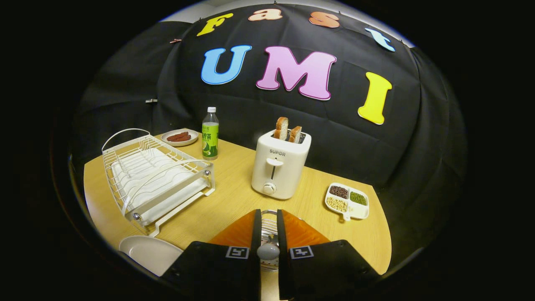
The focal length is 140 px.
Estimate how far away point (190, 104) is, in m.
0.67
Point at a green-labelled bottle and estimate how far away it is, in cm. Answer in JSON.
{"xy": [210, 122], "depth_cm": 40.5}
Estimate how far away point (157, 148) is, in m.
0.44
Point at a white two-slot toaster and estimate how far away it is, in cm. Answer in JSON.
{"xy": [281, 155], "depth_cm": 29.6}
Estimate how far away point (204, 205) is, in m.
0.28
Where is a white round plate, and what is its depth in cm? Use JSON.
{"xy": [175, 132], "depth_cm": 59.9}
